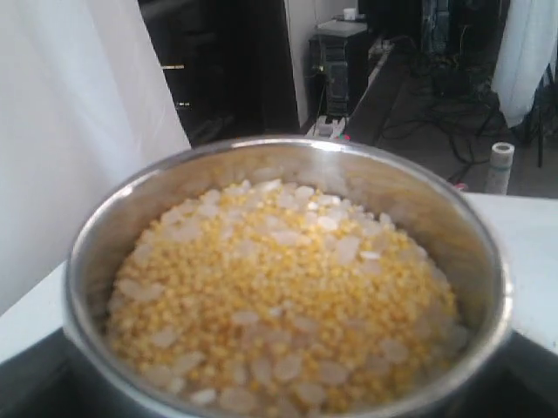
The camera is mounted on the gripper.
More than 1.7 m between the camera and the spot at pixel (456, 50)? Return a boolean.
true
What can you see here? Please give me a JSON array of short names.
["metal bowl", "yellow grains", "translucent whitish pieces", "white table surface", "white cloth", "black equipment", "cables", "small upright cylinder"]
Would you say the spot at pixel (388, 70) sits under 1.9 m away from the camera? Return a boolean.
false
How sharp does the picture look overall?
Slightly soft and blurry
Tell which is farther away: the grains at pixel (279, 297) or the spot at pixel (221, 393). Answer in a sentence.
That's the grains at pixel (279, 297).
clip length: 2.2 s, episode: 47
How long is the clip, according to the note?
The clip is 2.2 s long.
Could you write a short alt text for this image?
A round metal bowl of small yellow grains mixed with translucent whitish pieces sits on a white surface.
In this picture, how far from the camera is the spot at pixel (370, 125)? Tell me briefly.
Estimated at 2.42 m.
